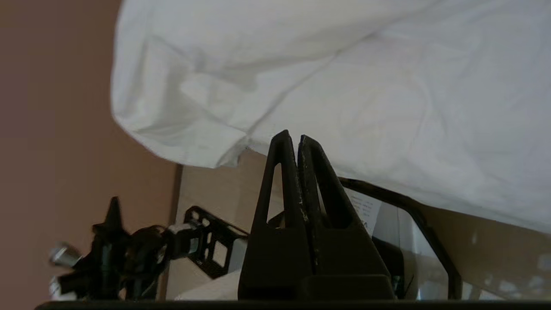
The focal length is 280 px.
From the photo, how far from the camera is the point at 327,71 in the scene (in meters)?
0.390

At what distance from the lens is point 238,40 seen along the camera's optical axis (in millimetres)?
364

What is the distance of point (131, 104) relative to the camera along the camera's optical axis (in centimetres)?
59.7

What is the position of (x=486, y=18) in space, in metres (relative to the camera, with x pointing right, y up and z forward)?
(0.212, 0.136, 0.273)

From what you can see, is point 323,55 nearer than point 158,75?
Yes

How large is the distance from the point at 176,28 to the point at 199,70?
6.5 centimetres

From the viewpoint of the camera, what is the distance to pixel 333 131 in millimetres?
394

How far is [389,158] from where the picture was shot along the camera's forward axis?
351 mm

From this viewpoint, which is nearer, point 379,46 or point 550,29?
point 550,29

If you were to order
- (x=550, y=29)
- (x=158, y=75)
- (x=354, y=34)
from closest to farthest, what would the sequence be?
1. (x=550, y=29)
2. (x=354, y=34)
3. (x=158, y=75)

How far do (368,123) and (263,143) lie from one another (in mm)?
186

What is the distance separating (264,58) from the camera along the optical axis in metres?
0.378

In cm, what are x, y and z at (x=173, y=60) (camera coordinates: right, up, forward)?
(-16.1, 15.2, 44.3)

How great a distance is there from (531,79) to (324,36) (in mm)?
210

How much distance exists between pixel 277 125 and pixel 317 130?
7.1 cm

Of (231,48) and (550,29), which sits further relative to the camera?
(231,48)

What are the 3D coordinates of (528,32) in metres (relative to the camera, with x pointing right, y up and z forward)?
(0.234, 0.113, 0.252)

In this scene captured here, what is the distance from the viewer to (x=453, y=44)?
293mm

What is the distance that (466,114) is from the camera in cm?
28.6

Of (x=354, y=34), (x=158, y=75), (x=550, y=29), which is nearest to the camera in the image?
(x=550, y=29)

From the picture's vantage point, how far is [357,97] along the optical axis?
365 mm

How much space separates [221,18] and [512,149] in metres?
0.355

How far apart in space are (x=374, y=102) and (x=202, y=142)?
0.365m
